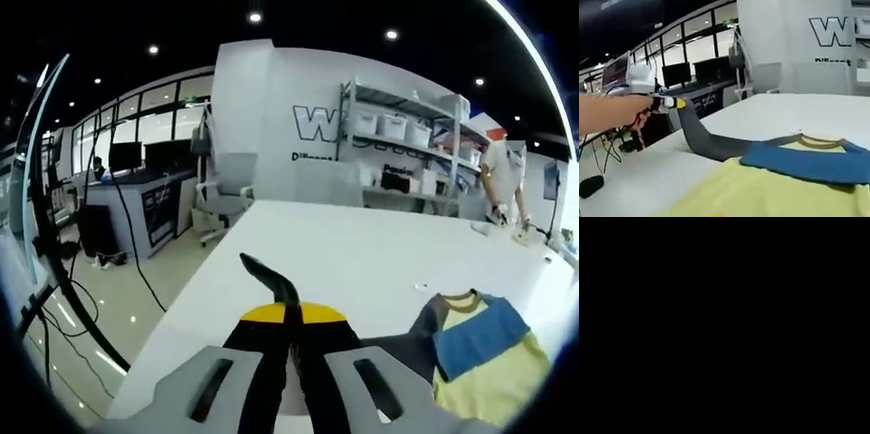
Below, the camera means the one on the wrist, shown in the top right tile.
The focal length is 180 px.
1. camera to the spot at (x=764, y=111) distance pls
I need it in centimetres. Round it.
79 cm.
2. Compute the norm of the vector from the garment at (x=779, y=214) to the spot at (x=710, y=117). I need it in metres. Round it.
0.65 m.
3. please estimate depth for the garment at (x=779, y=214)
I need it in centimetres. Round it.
23 cm.
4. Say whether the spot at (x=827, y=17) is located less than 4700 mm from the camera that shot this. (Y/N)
Y.
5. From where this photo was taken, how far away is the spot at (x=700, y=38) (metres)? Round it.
4.17 m.
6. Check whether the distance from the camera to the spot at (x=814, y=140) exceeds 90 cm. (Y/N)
N.
